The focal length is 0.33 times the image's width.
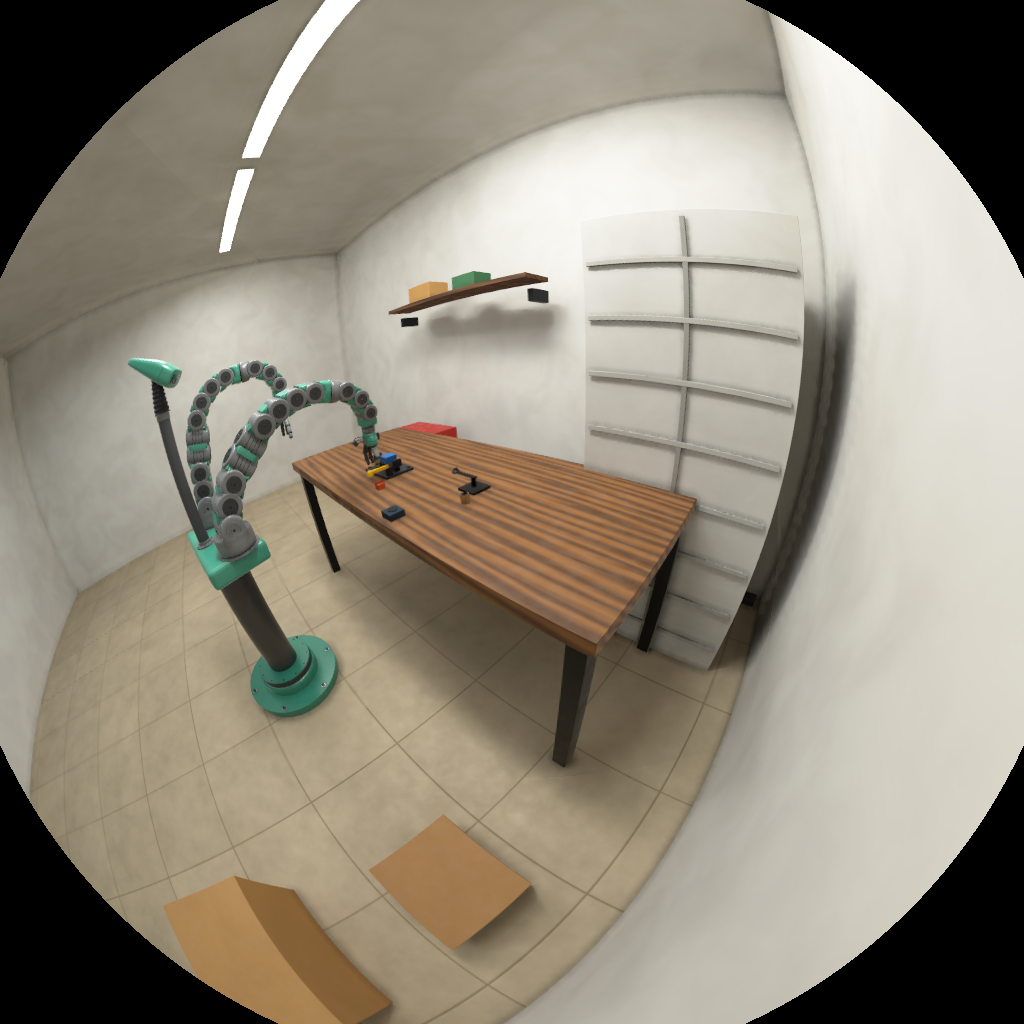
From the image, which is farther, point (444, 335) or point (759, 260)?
point (444, 335)

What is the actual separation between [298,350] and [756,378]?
15.645 feet

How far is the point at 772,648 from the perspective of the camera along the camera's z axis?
0.972m

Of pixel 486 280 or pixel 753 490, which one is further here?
pixel 486 280

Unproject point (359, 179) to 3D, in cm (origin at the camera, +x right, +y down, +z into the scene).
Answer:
(-125.9, -274.6, 162.1)

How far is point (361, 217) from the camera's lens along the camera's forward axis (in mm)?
2380

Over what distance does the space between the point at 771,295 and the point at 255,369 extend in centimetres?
193.7

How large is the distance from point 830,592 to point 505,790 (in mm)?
1246

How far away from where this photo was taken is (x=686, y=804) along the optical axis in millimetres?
804

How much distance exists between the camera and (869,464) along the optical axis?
484mm

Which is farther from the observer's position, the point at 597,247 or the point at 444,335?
the point at 444,335

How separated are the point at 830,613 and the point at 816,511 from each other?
0.627m

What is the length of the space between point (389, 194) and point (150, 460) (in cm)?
392.0

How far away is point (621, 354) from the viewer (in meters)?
1.108

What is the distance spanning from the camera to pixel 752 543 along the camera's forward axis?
102.7 cm

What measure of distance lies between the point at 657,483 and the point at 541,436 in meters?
1.320

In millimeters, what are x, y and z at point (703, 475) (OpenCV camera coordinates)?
(688, -131, 1081)

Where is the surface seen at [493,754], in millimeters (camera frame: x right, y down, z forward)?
(-74, 964, 1109)

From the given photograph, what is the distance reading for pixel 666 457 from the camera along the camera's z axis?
1.156 m

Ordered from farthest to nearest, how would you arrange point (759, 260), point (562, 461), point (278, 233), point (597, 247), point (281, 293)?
1. point (281, 293)
2. point (278, 233)
3. point (562, 461)
4. point (597, 247)
5. point (759, 260)

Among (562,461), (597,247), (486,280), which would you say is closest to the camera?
(597,247)

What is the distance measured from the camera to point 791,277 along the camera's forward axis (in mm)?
594

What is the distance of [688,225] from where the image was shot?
2.367 ft
